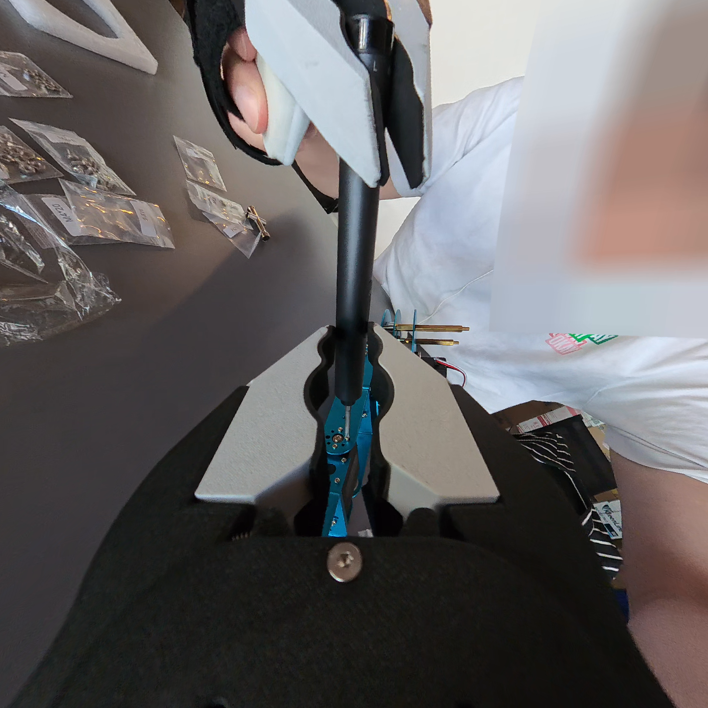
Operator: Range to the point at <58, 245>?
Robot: 18.5 cm
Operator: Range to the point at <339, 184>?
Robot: 11.3 cm
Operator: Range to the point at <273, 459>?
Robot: 7.2 cm
